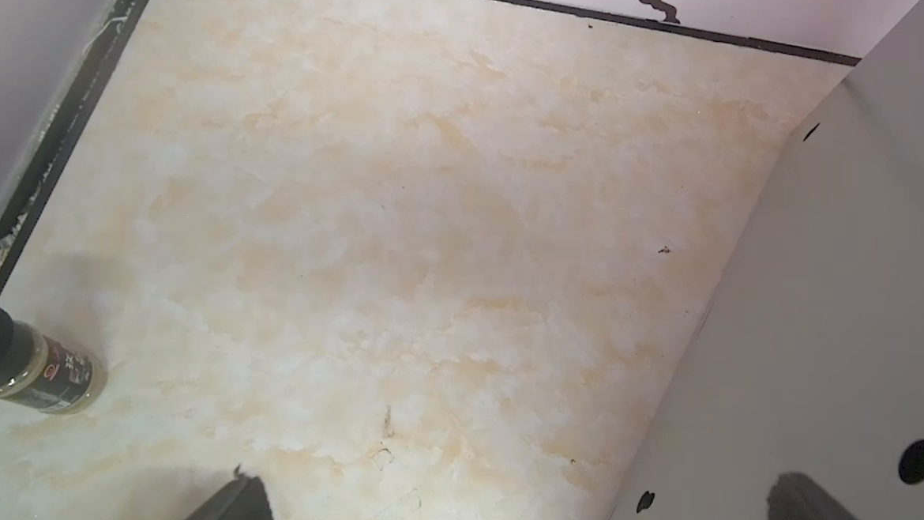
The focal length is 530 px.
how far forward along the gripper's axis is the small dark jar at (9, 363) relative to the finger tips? about 16.2 cm
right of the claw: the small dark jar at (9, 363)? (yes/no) no
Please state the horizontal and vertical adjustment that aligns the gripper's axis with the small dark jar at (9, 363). left: 26.9 cm, down: 11.0 cm
